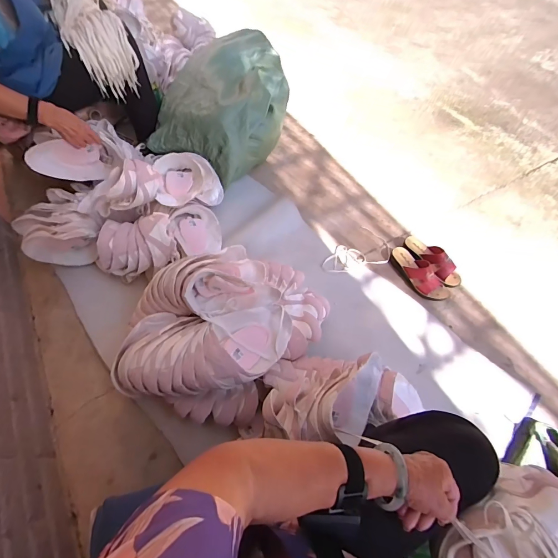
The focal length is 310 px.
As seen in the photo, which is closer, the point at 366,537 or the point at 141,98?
the point at 366,537

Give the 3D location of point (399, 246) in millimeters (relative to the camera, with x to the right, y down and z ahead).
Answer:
(440, -118, 1145)

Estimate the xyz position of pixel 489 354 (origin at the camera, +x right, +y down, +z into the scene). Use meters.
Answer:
(0.674, 0.243, 1.006)

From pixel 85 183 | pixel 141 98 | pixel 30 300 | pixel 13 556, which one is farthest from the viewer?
pixel 141 98

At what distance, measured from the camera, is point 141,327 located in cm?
74.1

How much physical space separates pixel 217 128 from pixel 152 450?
0.98 m

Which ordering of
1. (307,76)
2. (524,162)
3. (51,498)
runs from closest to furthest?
(51,498)
(524,162)
(307,76)

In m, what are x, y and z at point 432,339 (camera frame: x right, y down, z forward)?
(0.474, 0.188, 0.971)

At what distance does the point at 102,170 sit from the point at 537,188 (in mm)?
1837

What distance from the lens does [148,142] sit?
1.16 m

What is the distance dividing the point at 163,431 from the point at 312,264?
2.197ft

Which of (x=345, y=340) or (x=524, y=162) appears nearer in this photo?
(x=345, y=340)

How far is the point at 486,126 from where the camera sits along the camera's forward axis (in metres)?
1.66

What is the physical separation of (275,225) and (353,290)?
0.37 meters

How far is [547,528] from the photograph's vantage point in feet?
1.27

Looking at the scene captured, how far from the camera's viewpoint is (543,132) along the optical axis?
1721 mm

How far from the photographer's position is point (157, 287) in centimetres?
77.5

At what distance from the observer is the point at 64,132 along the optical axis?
0.86m

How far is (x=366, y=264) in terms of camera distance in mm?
1109

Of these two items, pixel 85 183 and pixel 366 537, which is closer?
pixel 366 537

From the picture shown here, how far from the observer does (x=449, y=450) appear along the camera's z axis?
0.48 metres

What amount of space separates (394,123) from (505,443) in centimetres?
159.1

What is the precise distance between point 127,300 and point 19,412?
0.36m
